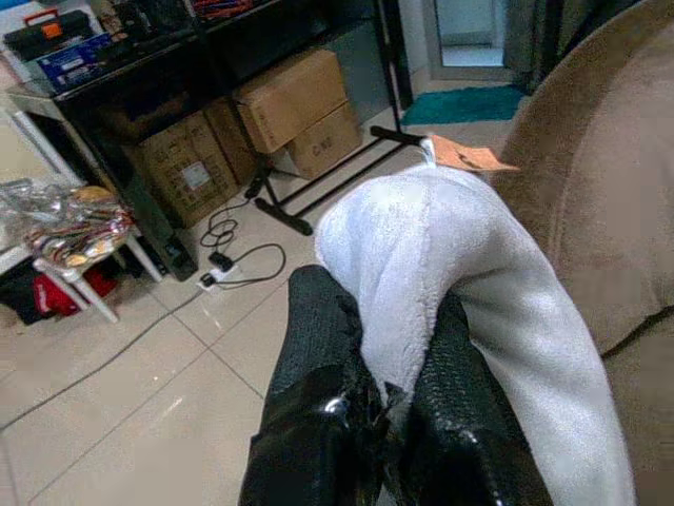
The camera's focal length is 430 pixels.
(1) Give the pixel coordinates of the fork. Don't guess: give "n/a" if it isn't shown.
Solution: n/a
